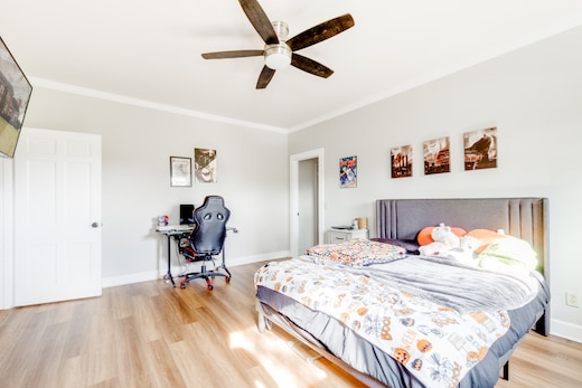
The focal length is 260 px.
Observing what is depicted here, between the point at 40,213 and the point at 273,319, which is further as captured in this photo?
the point at 40,213

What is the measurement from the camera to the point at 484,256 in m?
2.36

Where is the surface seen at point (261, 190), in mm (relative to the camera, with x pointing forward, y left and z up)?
(5035, 601, 77)

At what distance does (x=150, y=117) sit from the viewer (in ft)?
12.4

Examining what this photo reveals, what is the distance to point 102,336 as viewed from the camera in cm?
224

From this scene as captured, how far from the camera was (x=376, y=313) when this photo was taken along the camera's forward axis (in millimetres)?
1433

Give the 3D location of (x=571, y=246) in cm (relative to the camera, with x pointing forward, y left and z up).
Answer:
(243, -234, -43)

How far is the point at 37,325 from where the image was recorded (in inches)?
93.5

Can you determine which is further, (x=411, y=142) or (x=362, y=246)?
(x=411, y=142)

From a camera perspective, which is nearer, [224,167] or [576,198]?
[576,198]

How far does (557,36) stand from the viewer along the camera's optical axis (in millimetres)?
2406

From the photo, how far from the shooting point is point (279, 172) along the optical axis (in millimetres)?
5296

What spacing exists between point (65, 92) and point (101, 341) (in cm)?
303

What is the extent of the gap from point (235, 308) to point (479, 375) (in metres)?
2.23

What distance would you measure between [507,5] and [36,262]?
16.9ft

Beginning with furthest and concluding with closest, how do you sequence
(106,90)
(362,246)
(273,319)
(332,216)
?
(332,216) > (106,90) > (362,246) > (273,319)

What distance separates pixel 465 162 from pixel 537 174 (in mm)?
578

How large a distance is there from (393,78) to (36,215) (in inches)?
178

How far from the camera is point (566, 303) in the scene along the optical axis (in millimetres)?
2452

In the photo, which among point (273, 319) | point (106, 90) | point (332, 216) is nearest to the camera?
point (273, 319)

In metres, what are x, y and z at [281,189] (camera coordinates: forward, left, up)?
(5.32, 0.23, 0.10)

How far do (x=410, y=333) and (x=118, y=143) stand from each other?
3.98 metres

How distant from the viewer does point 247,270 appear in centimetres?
442
